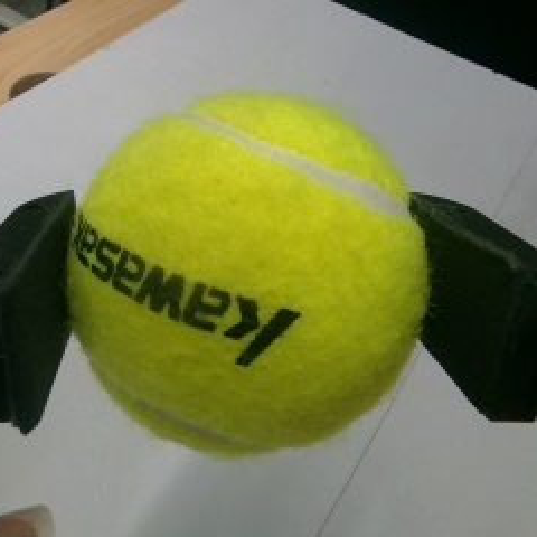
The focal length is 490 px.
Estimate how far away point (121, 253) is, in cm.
8.6
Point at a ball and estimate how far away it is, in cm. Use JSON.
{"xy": [249, 269], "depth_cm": 7.8}
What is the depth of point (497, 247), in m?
0.083
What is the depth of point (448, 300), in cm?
9.4
